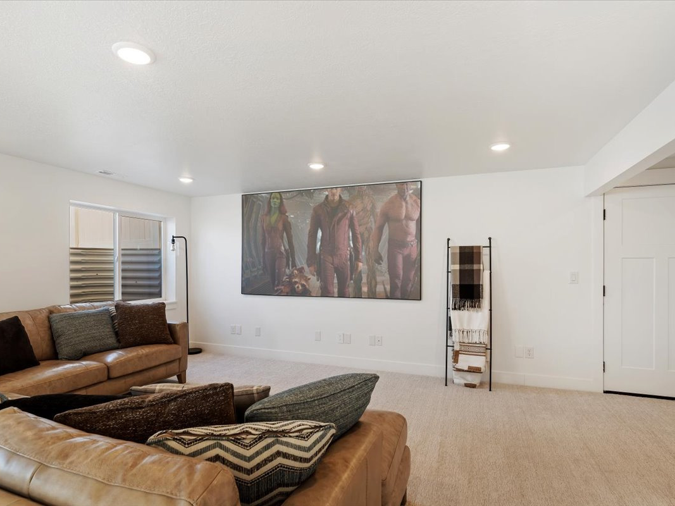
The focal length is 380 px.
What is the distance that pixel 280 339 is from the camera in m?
5.09

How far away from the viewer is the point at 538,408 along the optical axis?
341cm

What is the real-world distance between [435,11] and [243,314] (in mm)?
4557

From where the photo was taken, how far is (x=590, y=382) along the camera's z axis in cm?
386

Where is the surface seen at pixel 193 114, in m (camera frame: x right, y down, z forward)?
(-0.97, -0.93, 2.51)

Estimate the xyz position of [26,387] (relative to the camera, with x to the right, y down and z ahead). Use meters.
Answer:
(-2.15, 0.93, 2.57)

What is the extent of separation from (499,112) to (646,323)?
2737 mm

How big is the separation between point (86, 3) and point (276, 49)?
75 cm

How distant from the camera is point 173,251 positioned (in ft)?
17.8

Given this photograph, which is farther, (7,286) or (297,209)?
(297,209)

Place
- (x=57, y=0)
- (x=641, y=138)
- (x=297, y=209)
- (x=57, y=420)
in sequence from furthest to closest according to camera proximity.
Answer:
(x=297, y=209), (x=641, y=138), (x=57, y=0), (x=57, y=420)

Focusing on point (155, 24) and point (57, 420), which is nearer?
point (57, 420)

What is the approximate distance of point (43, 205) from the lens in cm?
374

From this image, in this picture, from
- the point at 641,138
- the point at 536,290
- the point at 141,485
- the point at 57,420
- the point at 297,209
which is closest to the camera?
the point at 141,485

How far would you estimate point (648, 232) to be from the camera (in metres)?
3.67

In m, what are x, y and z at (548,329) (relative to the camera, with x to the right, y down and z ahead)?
(2.22, 0.81, 4.02)

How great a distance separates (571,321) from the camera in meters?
3.95

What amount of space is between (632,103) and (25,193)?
5.01m

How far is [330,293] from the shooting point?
15.9ft

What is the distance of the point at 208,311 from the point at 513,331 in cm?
407

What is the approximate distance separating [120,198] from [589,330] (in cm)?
545

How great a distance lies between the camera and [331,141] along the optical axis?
3.11m

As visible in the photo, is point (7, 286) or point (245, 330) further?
point (245, 330)
